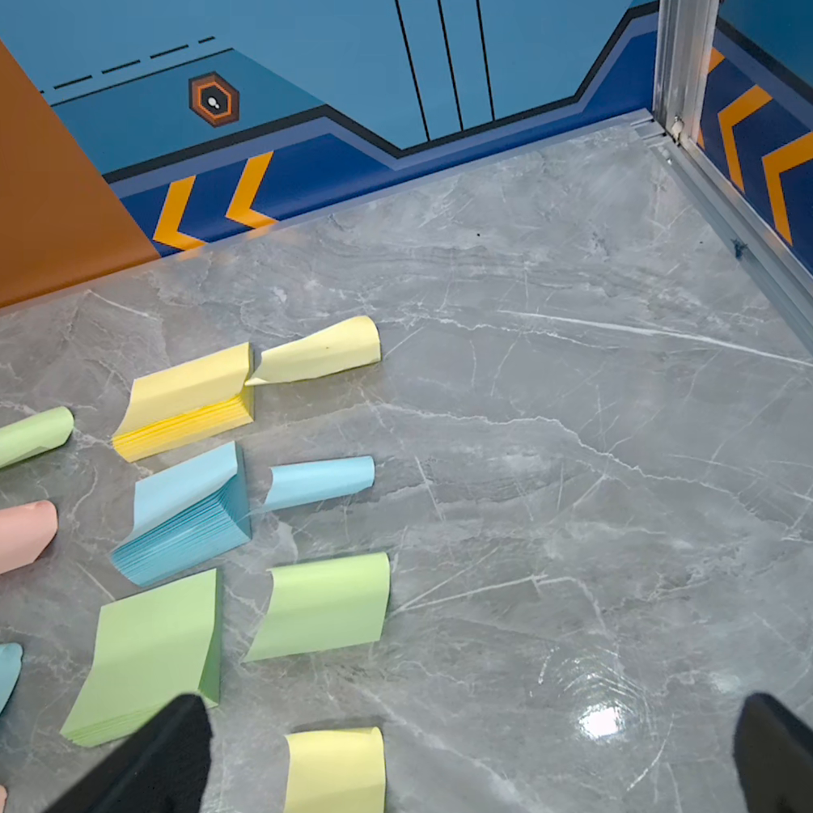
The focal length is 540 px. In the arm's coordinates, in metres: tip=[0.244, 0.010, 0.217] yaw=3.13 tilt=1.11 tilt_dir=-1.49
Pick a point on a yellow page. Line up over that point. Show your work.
Yellow page: pixel (329, 806)
Spot straight below the gripper: (554, 801)
Gap right in the picture: about -0.113 m
Gap up in the picture: about -0.002 m
Picture right, in the arm's axes = (cos(yaw), sin(yaw)) = (cos(3.13), sin(3.13)) = (-1.000, 0.012)
Picture up, in the arm's axes = (-sin(yaw), cos(yaw)) = (-0.012, -1.000)
Move = gap right * picture right + gap up * picture up = -0.113 * (-1.000, 0.012) + (-0.002) * (-0.012, -1.000) = (0.113, 0.001) m
Goal = tip + move = (0.244, 0.010) + (0.113, 0.001) = (0.357, 0.011) m
Distance to move = sqrt(0.113^2 + 0.001^2) = 0.113 m
Lined up to begin with (within 0.02 m)? 0.113 >= 0.02, so no
